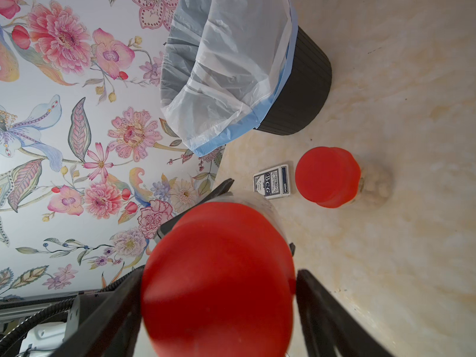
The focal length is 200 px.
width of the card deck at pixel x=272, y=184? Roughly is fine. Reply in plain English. About 7 cm across.
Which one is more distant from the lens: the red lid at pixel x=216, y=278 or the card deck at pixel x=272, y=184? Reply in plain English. I think the card deck.
